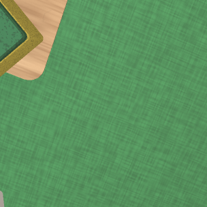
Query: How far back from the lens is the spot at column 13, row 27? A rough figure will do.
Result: Somewhere near 18 cm.
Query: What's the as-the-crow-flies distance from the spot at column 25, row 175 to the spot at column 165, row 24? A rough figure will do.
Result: ~15 cm
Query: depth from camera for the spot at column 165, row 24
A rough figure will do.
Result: It's roughly 20 cm from the lens.
